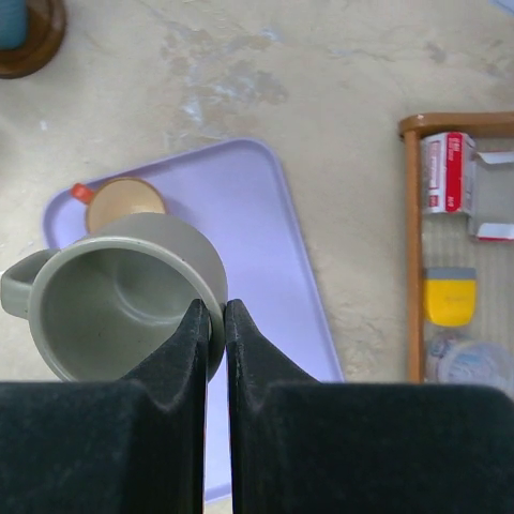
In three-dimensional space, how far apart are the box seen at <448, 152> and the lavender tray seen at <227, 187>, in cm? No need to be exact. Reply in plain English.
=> Best guess: 19 centimeters.
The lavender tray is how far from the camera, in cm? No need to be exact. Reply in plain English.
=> 39 centimeters, roughly.
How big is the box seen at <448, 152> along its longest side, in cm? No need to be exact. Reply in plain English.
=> Somewhere around 7 centimeters.
